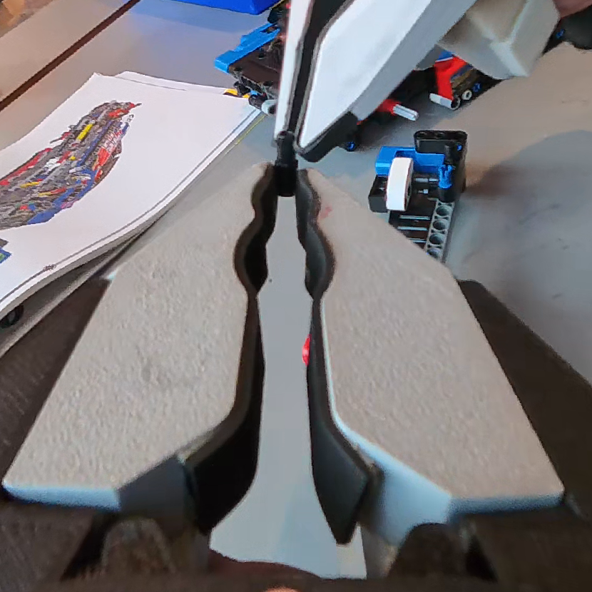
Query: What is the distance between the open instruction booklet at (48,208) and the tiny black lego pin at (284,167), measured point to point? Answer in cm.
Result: About 25.3 centimeters, straight-line.
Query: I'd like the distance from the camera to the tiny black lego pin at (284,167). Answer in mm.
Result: It's 136 millimeters away.
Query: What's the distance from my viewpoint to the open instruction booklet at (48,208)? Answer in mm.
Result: 341 millimeters, roughly.
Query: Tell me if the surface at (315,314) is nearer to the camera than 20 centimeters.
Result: Yep
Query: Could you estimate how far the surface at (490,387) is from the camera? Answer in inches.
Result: I'd estimate 3.1 inches.
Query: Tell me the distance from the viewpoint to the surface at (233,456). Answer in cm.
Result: Its depth is about 7.4 centimeters.
